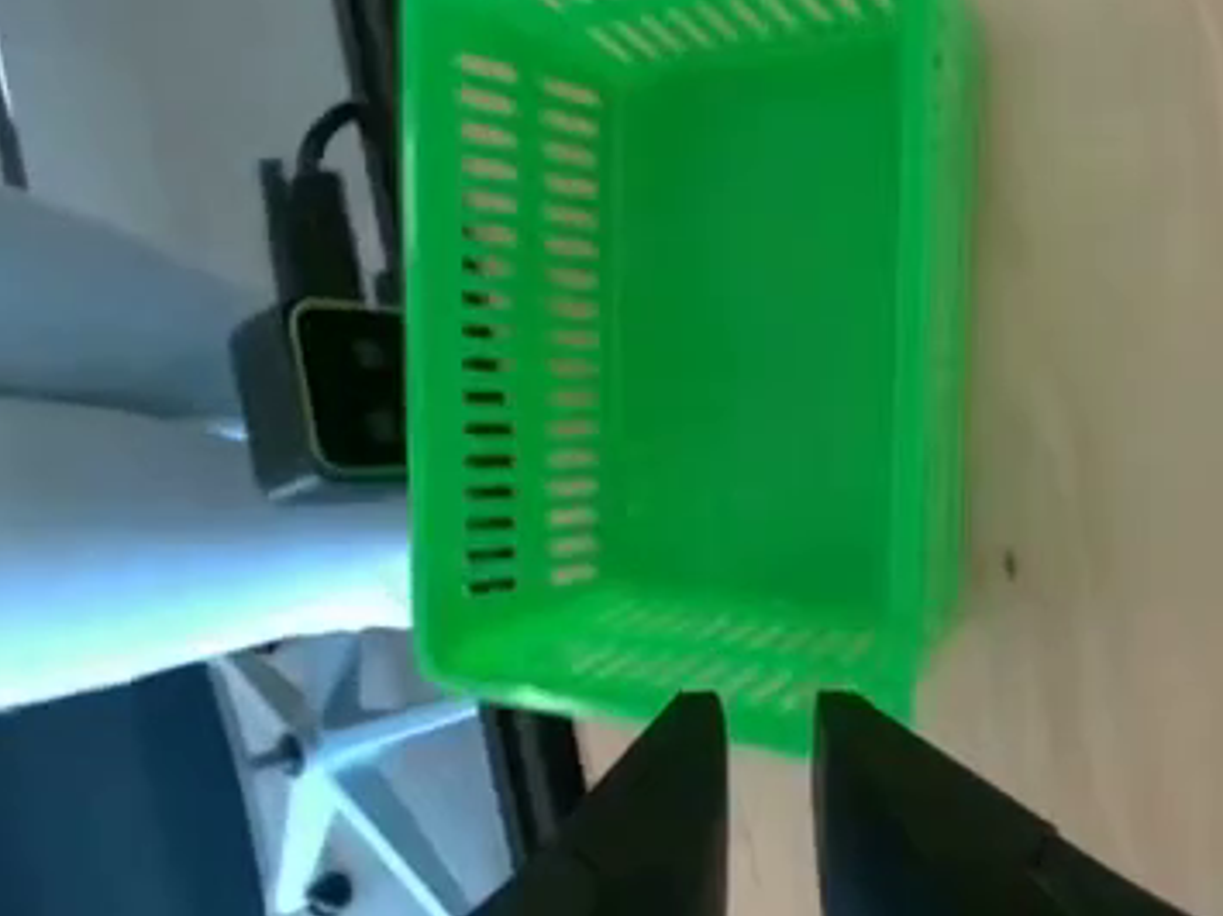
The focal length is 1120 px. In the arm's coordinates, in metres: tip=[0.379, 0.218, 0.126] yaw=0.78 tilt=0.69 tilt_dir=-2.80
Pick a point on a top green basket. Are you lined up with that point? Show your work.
Top green basket: pixel (694, 94)
Where the gripper would land if it went straight down: (1139, 598)
Error right in the image: about -0.097 m
Error up in the image: about 0.109 m
Image right, in the arm's axes = (cos(yaw), sin(yaw)) = (cos(0.78), sin(0.78)) = (0.711, 0.703)
Image up, in the arm's axes = (-sin(yaw), cos(yaw)) = (-0.703, 0.711)
Move = error right * image right + error up * image up = -0.097 * (0.711, 0.703) + 0.109 * (-0.703, 0.711) = (-0.146, 0.009) m
Target = tip + move = (0.379, 0.218) + (-0.146, 0.009) = (0.233, 0.227) m
Distance to move = sqrt((-0.146)^2 + 0.009^2) = 0.146 m
Lined up (within 0.02 m)? 0.146 >= 0.02, so no
